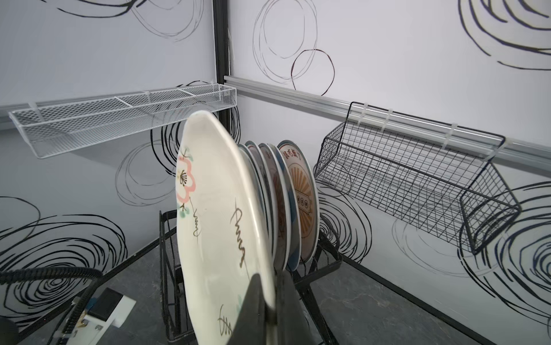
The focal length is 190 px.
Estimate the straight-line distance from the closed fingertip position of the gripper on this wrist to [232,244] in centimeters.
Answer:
5.2

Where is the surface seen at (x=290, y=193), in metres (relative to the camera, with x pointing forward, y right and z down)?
(0.242, 0.027, 0.025)

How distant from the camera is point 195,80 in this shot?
1.903ft

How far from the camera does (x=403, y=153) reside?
0.427 meters

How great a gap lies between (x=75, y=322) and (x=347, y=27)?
65.0 centimetres

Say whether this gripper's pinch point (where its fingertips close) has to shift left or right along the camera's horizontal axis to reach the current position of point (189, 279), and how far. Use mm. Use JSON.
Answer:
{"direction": "left", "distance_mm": 81}

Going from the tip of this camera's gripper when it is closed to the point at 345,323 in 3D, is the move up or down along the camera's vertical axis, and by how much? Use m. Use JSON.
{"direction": "down", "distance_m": 0.291}

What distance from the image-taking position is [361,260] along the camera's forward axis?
0.618 m

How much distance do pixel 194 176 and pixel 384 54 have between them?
448 millimetres

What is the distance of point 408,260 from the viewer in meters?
0.535

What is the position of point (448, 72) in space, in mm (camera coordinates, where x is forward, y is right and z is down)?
(356, 332, -173)

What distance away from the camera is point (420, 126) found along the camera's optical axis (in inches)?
15.13

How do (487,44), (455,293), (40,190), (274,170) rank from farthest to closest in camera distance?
(455,293) > (40,190) > (487,44) > (274,170)

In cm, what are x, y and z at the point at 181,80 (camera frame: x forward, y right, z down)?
(54.7, -24.8, -24.1)

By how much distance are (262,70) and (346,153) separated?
13.49 inches

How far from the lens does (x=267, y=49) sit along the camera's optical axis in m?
0.554

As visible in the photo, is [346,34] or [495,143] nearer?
[495,143]

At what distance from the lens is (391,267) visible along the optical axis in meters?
0.568

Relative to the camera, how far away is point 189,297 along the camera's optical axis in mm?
195

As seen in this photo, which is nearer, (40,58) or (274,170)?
(274,170)

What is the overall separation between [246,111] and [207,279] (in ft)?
1.931

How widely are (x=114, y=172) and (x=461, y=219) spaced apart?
32.74 inches

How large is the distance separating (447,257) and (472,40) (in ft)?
1.460

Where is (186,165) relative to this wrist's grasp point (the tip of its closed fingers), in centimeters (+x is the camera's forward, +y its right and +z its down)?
(8.5, -7.6, -5.6)

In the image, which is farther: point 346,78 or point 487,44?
point 346,78

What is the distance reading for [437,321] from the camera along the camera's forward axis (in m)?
0.486

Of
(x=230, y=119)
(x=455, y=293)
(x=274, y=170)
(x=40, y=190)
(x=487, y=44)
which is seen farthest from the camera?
(x=230, y=119)
